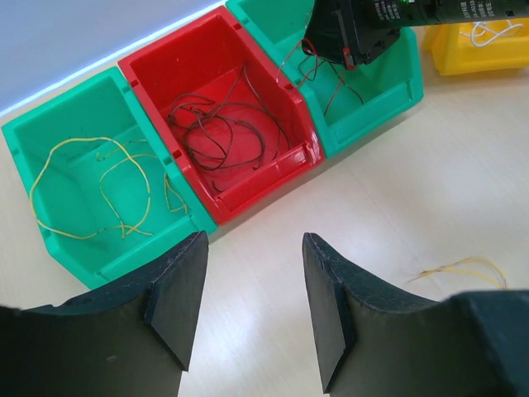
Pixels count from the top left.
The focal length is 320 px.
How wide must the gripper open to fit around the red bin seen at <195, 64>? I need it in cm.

11.9

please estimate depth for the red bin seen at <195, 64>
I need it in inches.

13.8

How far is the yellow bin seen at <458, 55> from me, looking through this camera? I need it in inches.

12.7

